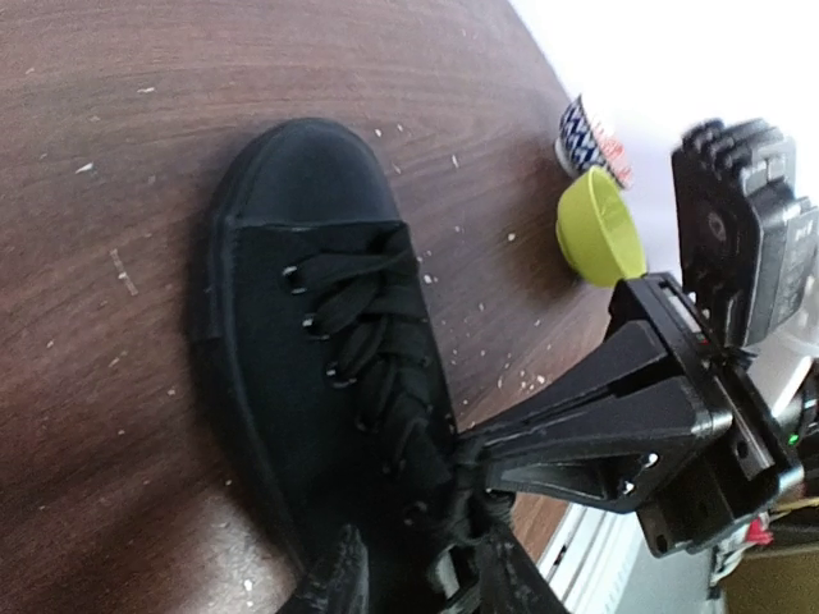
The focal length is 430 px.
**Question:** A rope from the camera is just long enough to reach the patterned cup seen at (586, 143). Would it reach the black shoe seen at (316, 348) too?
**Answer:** yes

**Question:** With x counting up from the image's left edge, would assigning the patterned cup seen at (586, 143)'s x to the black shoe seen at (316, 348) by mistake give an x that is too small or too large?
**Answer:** too large

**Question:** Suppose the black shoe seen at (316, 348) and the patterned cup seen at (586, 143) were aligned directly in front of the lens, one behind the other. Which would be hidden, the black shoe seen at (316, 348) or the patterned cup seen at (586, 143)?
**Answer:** the patterned cup

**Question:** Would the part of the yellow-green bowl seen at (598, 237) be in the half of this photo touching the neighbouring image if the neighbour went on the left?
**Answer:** no

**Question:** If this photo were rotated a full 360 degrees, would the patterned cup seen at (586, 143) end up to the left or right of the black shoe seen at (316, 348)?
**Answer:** right

